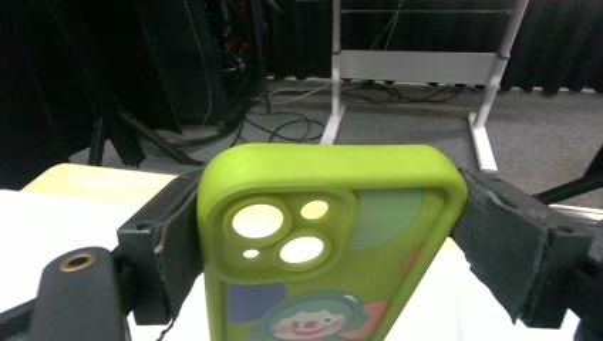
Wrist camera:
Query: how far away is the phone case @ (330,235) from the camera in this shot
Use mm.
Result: 84
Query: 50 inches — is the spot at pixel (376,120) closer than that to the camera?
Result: no
